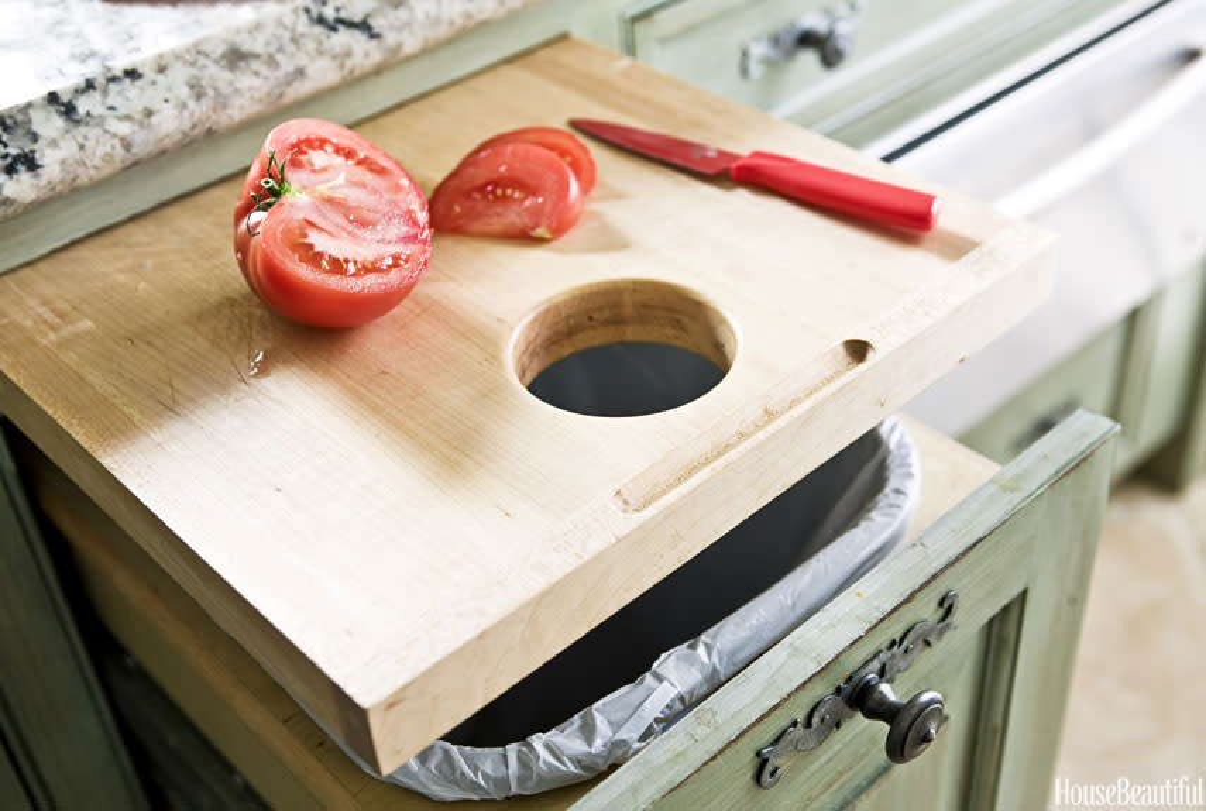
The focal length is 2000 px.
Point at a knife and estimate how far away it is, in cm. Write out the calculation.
Pixel: (779, 175)
Edges: (570, 122), (937, 215)
Apparent size = sqrt((937 - 570)^2 + (215 - 122)^2) = 379 px
Physical size ≈ 18.2 cm
Depth = focal length * physical size / apparent size = 2000 * 18.2 / 379 = 96.0 cm
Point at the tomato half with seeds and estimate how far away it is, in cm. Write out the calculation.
Pixel: (329, 226)
Edges: (275, 129), (380, 315)
Apparent size = sqrt((380 - 275)^2 + (315 - 129)^2) = 214 px
Physical size ≈ 9.5 cm
Depth = focal length * physical size / apparent size = 2000 * 9.5 / 214 = 88.8 cm
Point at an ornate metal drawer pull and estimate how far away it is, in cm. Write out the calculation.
Pixel: (872, 703)
Edges: (758, 783), (958, 605)
Apparent size = sqrt((958 - 758)^2 + (783 - 605)^2) = 268 px
Physical size ≈ 11.8 cm
Depth = focal length * physical size / apparent size = 2000 * 11.8 / 268 = 88.1 cm
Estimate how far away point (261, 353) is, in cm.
90.3
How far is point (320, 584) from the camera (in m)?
0.796
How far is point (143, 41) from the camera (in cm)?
98.2
